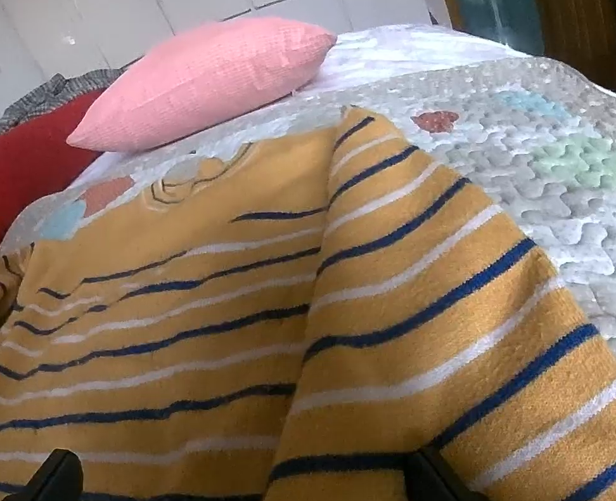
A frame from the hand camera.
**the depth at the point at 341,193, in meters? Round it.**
~0.20 m.

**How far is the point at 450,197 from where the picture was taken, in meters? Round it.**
~0.17 m.

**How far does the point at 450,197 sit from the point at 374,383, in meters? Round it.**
~0.09 m.

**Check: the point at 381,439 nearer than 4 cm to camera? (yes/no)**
No.

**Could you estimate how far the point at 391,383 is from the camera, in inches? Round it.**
~5 in.

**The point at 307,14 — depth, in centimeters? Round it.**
~177 cm.

